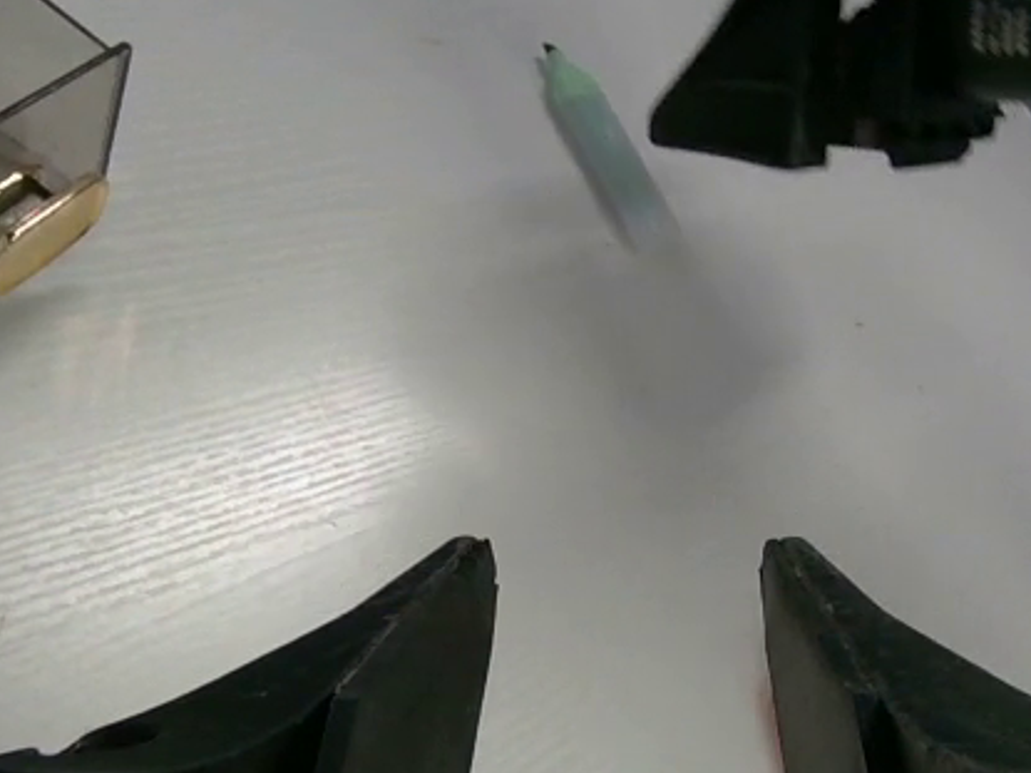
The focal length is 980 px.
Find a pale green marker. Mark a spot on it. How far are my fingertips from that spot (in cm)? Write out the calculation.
Where the fingertips would meet: at (624, 555), depth ≈ 14.9 cm
Pale green marker: at (597, 137), depth ≈ 40.6 cm
Ahead = object depth - fingertip depth = 40.6 - 14.9 = 25.7 cm
Right of the fingertips ≈ -2.1 cm
Down from the fingertips ≈ -14.6 cm
Total distance = √(ahead² + right² + down²) = √(25.7² + (-2.1)² + (-14.6)²) = 29.6 cm
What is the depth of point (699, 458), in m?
0.378
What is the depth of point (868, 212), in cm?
51.4
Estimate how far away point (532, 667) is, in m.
0.305
